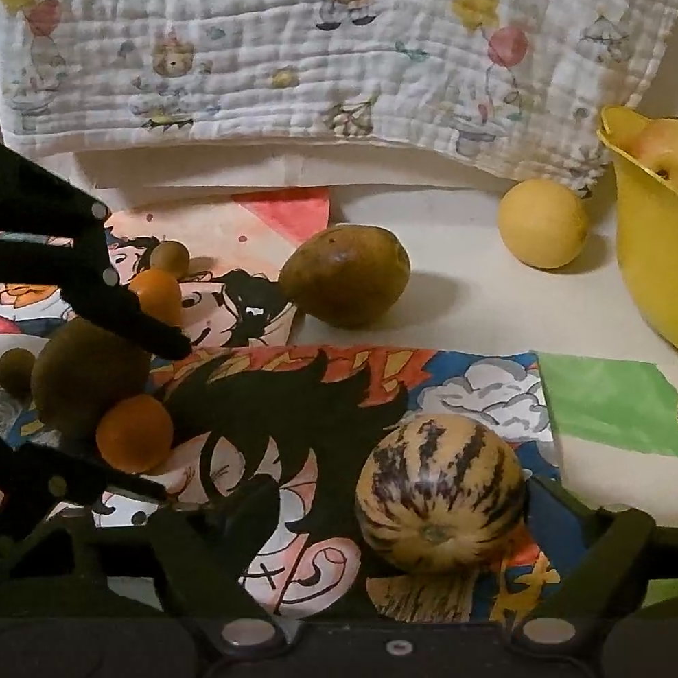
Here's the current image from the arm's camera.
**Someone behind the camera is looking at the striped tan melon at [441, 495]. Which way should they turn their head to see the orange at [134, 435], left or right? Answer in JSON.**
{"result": "left"}

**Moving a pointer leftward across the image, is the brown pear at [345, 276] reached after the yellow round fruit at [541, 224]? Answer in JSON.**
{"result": "yes"}

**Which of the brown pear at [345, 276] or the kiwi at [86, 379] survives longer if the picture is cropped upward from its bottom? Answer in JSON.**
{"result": "the brown pear"}

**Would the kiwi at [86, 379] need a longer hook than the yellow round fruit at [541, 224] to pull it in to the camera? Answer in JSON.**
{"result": "no"}

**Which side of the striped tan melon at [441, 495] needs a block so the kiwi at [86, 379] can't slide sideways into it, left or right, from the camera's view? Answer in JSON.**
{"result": "left"}

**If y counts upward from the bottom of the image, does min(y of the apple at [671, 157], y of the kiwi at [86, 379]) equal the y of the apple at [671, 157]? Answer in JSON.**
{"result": "no"}

